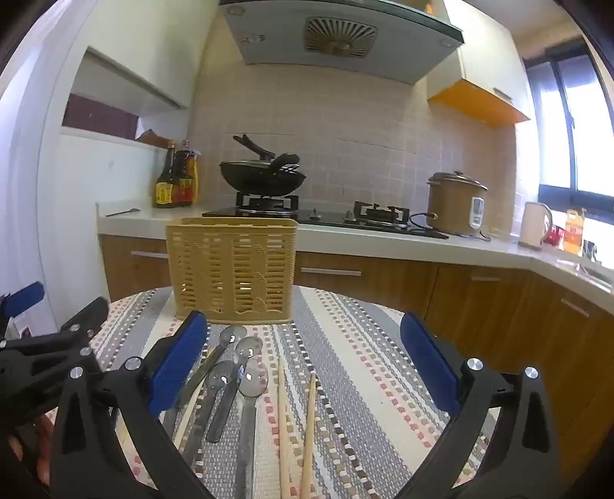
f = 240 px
For this photo, is the spot at <177, 215> or the spot at <235, 228> closer to the camera? spot at <235, 228>
Could you estimate how far the spot at <302, 362> is from the camera (centimetres)? Digits only. 26.2
If I'm looking through this camera, how far away is the spot at <439, 309> (centimetres)? Digits only. 61.1
What's the depth of the spot at <406, 152> in this frame (centimetres)? Digits only. 105.5
